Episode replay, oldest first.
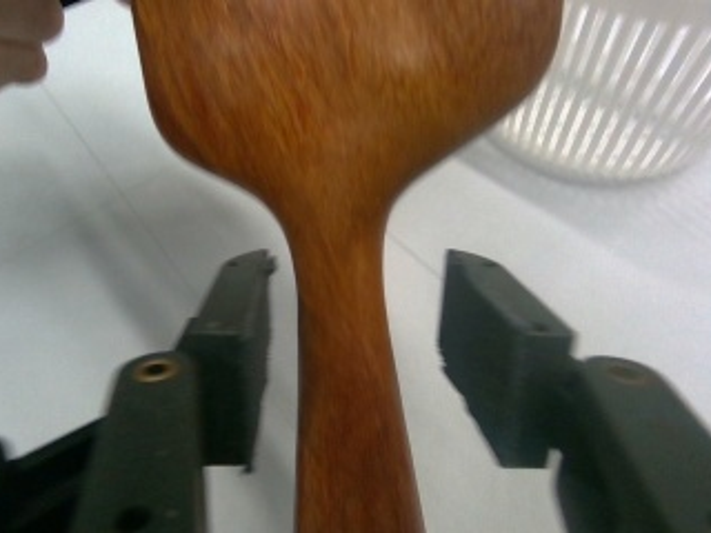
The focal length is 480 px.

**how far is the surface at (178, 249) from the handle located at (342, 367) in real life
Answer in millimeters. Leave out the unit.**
180

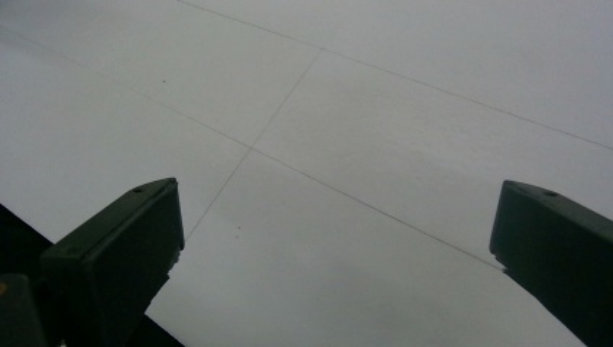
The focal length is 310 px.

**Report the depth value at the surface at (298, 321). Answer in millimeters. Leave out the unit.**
156

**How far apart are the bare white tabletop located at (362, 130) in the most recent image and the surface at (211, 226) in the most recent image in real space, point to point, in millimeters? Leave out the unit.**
108

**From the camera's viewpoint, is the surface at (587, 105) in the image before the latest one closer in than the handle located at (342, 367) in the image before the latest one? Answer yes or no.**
No

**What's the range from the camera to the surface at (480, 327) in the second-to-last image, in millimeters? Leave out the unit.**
89

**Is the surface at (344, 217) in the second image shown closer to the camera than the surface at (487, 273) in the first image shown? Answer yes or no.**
No

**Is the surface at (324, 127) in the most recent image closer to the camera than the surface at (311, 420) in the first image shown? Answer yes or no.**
No

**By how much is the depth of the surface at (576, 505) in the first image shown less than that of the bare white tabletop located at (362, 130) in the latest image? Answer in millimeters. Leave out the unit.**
125

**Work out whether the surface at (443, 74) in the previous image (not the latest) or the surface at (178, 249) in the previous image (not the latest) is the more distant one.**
surface at (178, 249) in the previous image (not the latest)

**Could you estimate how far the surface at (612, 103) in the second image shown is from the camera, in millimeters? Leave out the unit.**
186

